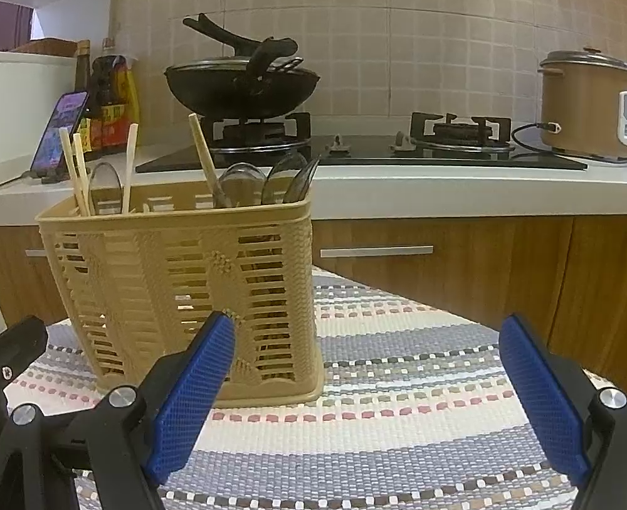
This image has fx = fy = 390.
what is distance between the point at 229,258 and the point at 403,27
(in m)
I get 0.941 metres.
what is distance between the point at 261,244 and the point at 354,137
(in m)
I get 0.720 metres.
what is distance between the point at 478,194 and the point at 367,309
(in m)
I get 0.212 metres.
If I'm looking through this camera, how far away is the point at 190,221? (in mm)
Somewhere near 203 millimetres.
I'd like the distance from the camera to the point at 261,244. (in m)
Close to 0.213 metres.
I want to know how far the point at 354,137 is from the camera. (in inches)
Approximately 34.2 inches.
